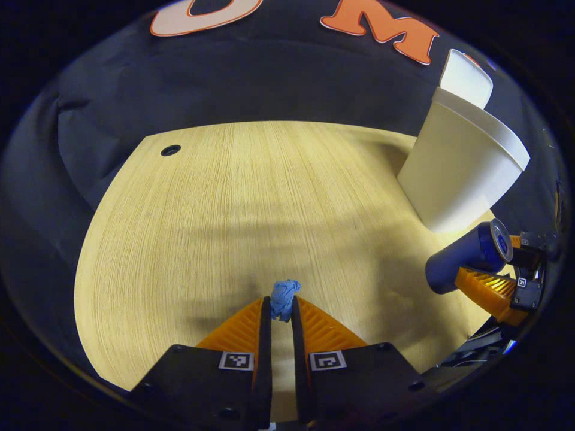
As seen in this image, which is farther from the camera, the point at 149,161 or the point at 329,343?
the point at 149,161

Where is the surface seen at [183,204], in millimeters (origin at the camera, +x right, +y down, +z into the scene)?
(-143, -18, 237)

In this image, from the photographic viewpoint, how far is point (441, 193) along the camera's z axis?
20.8 cm

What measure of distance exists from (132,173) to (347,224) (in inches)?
15.32

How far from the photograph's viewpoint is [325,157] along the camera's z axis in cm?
33.2

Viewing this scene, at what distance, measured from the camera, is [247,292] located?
0.576 ft

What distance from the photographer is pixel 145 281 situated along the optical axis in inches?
6.44

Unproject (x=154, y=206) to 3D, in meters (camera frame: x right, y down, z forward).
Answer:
(-0.193, -0.016, 0.230)

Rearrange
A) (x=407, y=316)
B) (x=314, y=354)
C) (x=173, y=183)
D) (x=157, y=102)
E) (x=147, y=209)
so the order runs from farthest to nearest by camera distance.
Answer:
(x=157, y=102)
(x=173, y=183)
(x=147, y=209)
(x=407, y=316)
(x=314, y=354)

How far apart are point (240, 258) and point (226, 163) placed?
0.622 feet

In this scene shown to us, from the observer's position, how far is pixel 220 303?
16.4cm

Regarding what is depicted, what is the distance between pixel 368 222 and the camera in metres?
0.246

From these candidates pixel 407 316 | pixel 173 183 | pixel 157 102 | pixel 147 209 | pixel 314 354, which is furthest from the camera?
pixel 157 102

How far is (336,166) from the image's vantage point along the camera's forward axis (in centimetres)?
31.7

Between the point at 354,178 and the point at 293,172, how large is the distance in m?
0.104

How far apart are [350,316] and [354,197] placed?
0.609 ft

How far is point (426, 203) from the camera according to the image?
0.799ft

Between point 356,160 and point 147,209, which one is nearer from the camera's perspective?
point 147,209

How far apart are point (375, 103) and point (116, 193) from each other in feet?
2.064

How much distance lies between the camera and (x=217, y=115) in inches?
14.87

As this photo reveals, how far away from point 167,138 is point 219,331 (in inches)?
17.90

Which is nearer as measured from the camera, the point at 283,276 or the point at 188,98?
the point at 283,276

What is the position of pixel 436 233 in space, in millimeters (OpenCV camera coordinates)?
(248, 31, 246)
